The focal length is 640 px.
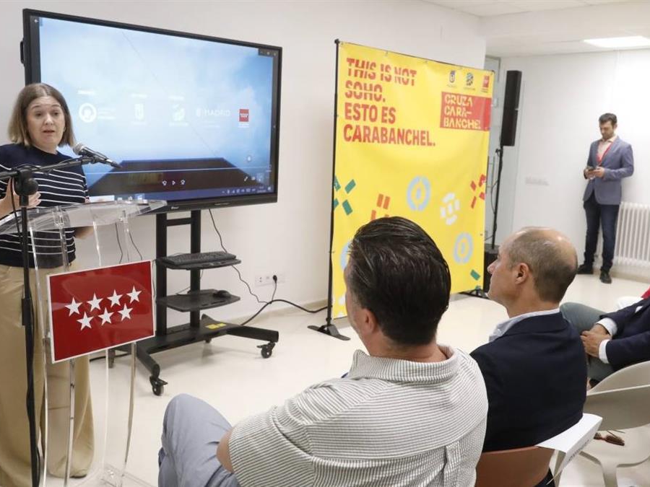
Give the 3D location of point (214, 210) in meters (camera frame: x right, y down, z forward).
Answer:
(-0.74, -0.22, 4.28)

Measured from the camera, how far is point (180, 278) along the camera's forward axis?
13.8ft

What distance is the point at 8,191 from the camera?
200 cm

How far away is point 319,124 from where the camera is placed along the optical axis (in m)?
4.75

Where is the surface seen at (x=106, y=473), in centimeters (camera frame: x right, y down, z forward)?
(-73, 77, 216)

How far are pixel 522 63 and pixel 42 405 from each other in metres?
6.72

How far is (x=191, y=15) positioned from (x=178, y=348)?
2049 mm

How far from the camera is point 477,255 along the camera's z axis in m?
5.58

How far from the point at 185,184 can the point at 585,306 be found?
2245 millimetres

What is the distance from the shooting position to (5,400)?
2.32 metres

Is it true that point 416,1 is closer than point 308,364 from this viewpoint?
No

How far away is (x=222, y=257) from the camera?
3722mm

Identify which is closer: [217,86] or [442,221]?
[217,86]

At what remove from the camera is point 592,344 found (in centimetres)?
267

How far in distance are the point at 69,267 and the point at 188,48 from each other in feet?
6.01

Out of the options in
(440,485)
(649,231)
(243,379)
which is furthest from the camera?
(649,231)

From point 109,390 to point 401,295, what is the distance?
1398 millimetres

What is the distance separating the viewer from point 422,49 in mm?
5451

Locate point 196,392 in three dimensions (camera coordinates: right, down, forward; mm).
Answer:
(-676, 784, 3379)

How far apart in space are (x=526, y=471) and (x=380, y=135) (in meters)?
3.32

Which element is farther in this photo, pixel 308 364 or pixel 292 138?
pixel 292 138

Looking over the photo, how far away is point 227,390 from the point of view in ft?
11.2

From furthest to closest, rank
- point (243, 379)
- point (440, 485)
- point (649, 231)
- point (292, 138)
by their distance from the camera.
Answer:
point (649, 231)
point (292, 138)
point (243, 379)
point (440, 485)
